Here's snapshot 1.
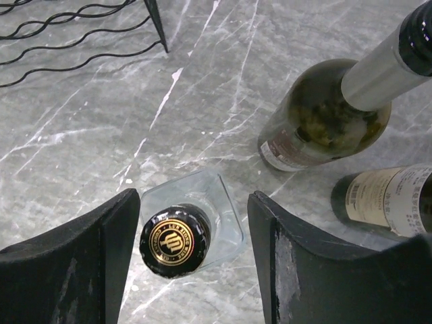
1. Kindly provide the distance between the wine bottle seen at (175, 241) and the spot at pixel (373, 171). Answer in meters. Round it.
0.28 meters.
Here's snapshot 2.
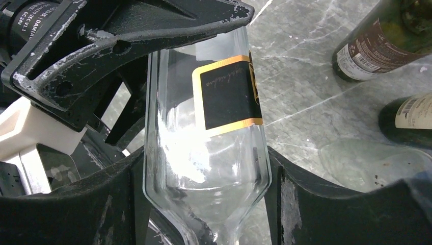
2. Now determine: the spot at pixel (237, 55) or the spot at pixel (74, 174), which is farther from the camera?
The spot at pixel (74, 174).
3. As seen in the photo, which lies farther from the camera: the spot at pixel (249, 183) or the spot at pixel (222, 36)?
The spot at pixel (222, 36).
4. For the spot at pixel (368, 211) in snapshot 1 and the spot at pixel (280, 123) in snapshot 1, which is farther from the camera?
The spot at pixel (368, 211) in snapshot 1.
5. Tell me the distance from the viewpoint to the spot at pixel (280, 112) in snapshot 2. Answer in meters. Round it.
0.38 meters.
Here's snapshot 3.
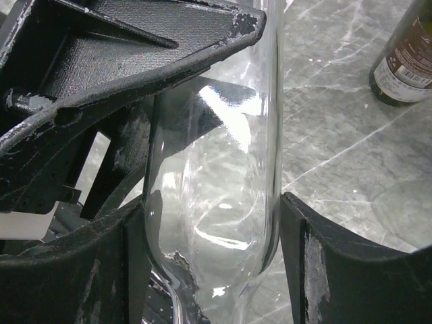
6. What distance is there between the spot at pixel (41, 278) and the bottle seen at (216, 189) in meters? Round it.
0.08 meters.
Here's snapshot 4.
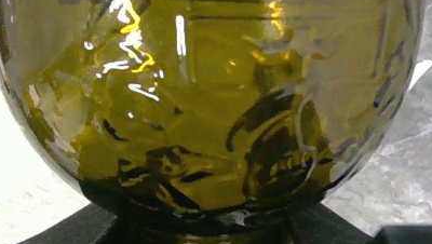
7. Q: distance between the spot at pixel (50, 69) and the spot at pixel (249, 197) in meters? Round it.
0.04 meters.
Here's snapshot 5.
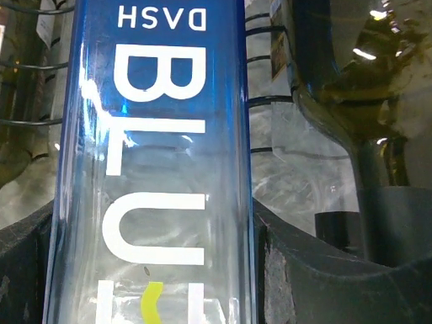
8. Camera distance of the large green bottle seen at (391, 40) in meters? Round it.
0.14 meters.
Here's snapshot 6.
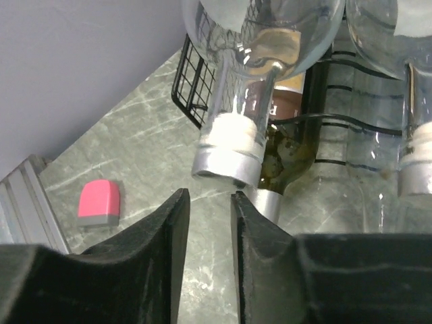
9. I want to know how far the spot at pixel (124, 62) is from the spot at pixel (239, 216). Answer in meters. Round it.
0.34 meters.
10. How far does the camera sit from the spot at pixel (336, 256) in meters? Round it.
0.03 meters.
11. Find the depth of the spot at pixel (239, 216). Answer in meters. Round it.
0.10 meters.
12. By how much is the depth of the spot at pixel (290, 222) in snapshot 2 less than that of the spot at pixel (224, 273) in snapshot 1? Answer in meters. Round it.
0.31 meters.
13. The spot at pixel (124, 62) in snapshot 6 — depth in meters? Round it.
0.38 meters.
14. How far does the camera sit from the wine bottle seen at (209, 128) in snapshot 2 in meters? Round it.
0.11 meters.
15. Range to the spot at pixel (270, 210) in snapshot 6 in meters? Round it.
0.23 meters.
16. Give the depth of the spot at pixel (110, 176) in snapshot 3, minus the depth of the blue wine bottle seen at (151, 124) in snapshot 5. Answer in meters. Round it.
0.07 meters.
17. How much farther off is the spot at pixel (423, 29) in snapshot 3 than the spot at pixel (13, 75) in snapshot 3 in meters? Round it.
0.10 meters.
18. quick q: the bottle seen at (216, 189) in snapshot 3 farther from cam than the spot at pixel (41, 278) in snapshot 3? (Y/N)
Y.
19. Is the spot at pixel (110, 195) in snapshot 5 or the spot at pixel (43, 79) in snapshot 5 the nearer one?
The spot at pixel (110, 195) in snapshot 5.
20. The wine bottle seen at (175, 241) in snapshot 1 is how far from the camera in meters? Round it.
0.12 meters.
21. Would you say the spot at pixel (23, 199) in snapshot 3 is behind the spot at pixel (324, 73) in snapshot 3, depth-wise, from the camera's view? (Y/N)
N.
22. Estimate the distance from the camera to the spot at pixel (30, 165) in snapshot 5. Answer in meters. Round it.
0.32 meters.
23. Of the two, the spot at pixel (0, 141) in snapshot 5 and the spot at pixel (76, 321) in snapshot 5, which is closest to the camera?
The spot at pixel (76, 321) in snapshot 5.
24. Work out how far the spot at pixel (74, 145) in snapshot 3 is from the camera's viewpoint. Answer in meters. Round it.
0.15 meters.
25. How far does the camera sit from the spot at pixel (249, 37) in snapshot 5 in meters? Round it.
0.33 meters.
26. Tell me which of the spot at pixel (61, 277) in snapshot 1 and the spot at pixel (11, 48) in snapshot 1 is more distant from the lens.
The spot at pixel (11, 48) in snapshot 1.
